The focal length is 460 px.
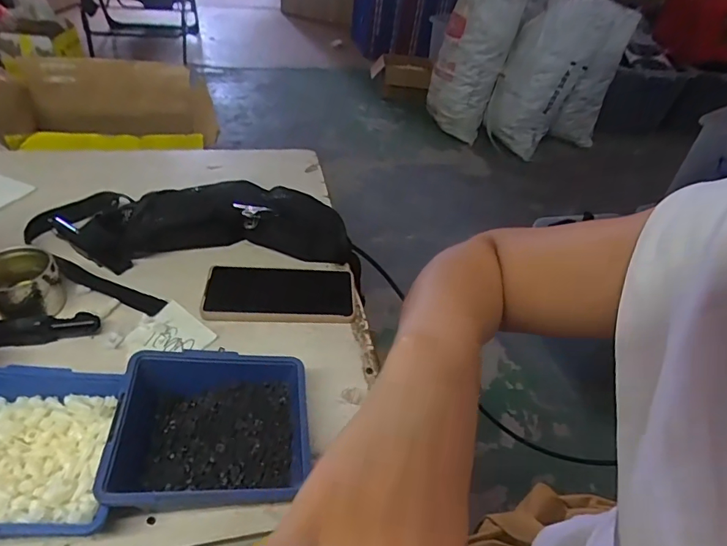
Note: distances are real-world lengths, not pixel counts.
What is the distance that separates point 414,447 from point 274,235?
0.40 meters

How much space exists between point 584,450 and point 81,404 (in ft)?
3.90

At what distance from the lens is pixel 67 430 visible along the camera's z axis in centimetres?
35.4

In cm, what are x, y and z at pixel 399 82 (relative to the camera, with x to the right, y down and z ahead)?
(18.3, -97.4, 238.1)

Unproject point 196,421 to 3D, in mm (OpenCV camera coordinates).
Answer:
(-137, 122, 381)

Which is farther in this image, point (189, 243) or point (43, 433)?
point (189, 243)

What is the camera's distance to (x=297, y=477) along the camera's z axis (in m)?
0.34

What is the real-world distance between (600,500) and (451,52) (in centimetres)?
205.4

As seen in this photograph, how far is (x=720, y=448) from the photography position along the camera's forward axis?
0.20 metres

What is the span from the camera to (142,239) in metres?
0.53

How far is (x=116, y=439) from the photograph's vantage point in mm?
315

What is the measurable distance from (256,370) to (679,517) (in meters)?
0.30

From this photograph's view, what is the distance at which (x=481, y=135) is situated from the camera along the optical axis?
8.457 feet

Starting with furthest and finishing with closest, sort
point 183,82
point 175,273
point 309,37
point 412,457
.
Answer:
point 309,37, point 183,82, point 175,273, point 412,457

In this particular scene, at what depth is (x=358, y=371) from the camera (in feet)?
1.53

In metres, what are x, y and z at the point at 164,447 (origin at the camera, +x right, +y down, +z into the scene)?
(-0.152, 0.133, 0.355)

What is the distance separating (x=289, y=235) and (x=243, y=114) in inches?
63.71

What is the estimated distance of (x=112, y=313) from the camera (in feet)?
1.56

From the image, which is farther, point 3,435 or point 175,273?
point 175,273

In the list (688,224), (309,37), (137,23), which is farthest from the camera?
(309,37)

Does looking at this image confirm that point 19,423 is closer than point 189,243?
Yes

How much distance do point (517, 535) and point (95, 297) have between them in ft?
1.61

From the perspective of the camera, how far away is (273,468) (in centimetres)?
35.5
